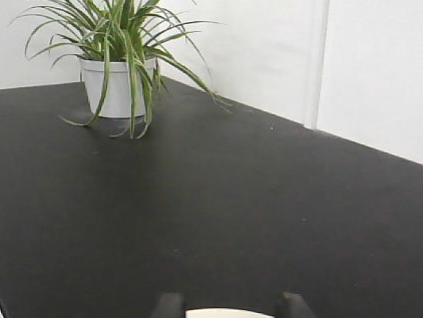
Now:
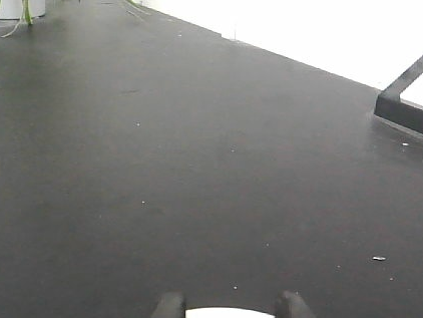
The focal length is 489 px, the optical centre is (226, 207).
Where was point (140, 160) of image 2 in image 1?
[326, 251]
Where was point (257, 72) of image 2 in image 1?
[356, 164]
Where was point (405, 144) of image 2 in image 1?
out of view
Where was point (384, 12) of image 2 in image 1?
out of view
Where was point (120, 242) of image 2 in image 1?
[359, 317]
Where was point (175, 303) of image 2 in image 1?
on the gripper
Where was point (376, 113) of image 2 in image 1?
out of view
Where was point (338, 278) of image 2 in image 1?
out of view
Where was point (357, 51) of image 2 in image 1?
out of view
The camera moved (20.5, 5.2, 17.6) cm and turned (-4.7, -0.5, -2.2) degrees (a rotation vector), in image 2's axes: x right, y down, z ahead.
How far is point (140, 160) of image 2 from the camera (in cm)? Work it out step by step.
Match in image 1: (326, 251)
Lens distortion: small
Without the rotation = (326, 251) rotated by (4.7, 0.5, 2.2) degrees = (329, 215)
Parallax in x = 329 - 140 = 189 px
Pixels from centre = 329 - 226 = 103 px
Depth = (focal length * move right - pixels from centre * move ahead) / parallax = (489 * 20.5 - 103 * 17.6) / 189 = (10024.5 - 1812.8) / 189 = 8211.7 / 189 = 43.4 cm
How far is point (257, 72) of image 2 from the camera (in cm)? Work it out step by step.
Match in image 1: (356, 164)
Lens distortion: small
Without the rotation = (356, 164) rotated by (4.7, 0.5, 2.2) degrees = (364, 128)
Parallax in x = 364 - 257 = 107 px
Pixels from centre = 364 - 226 = 138 px
Depth = (focal length * move right - pixels from centre * move ahead) / parallax = (489 * 20.5 - 138 * 17.6) / 107 = (10024.5 - 2428.8) / 107 = 7595.7 / 107 = 71.0 cm
